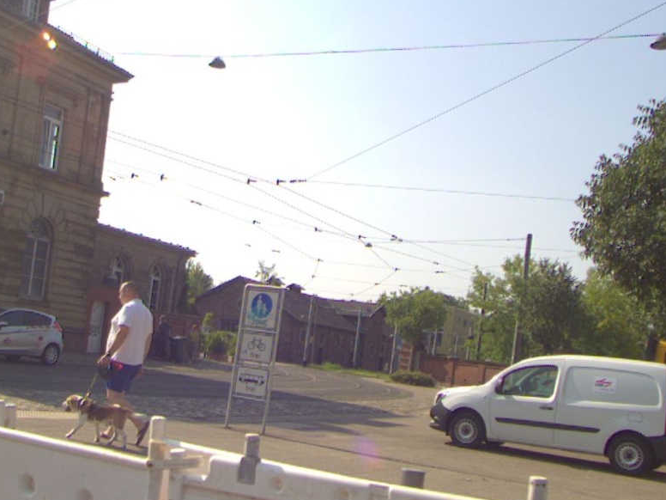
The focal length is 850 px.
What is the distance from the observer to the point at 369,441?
1405 cm

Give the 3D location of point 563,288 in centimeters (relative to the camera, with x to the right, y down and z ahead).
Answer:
(1156, 199, 4477)

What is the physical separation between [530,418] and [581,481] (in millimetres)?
2567

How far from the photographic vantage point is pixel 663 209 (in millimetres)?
19261

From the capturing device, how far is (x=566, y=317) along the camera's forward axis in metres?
45.4

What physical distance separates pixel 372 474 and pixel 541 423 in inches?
231

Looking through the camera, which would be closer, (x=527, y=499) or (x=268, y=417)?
(x=527, y=499)

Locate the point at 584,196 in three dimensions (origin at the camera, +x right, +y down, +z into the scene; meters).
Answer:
(5.60, -1.10, 20.20)

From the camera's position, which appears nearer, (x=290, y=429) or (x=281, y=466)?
(x=281, y=466)

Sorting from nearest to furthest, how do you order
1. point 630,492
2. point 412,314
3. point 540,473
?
point 630,492 → point 540,473 → point 412,314

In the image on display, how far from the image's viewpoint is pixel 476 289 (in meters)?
64.6

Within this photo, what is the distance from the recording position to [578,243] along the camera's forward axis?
21066 millimetres

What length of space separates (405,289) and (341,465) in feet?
159

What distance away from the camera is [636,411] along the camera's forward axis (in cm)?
1396

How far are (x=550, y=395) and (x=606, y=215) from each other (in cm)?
695

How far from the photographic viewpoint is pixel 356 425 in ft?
56.3

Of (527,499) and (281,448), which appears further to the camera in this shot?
(281,448)

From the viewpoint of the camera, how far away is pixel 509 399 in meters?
14.9

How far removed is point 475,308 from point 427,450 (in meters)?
54.3

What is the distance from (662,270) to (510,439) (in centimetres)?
749

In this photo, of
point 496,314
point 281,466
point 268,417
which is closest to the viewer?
point 281,466

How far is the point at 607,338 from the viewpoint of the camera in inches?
2722

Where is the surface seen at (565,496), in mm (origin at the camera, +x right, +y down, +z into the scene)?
(2730, 2818, 10211)
